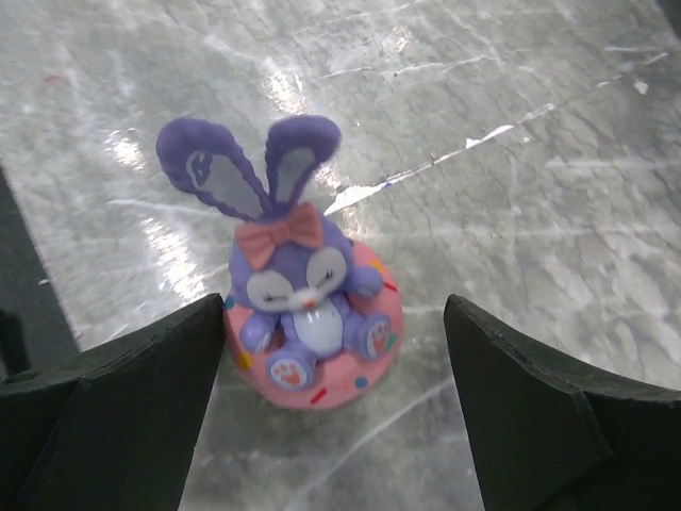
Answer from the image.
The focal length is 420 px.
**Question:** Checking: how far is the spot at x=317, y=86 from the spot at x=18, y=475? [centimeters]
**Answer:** Roughly 15.4 cm.

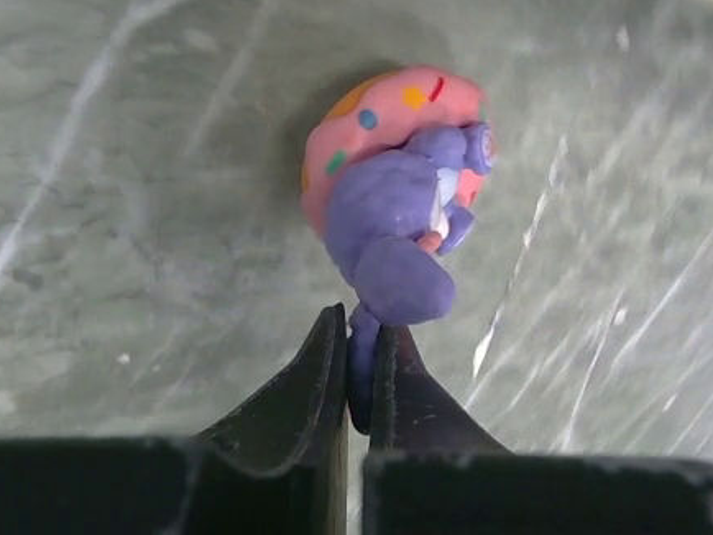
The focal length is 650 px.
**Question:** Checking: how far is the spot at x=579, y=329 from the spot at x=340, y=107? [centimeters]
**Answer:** Roughly 19.2 cm.

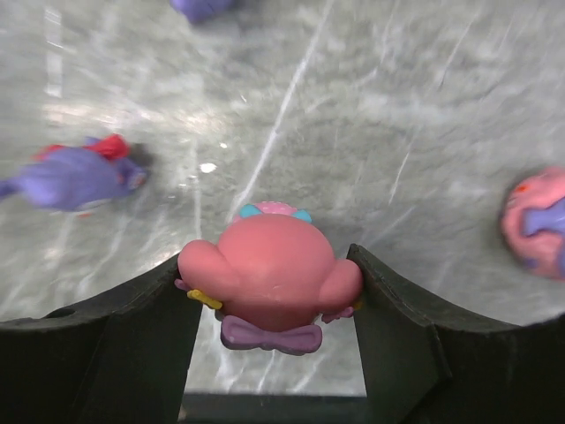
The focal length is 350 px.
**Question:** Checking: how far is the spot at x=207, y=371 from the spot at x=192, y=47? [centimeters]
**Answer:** Roughly 18.6 cm.

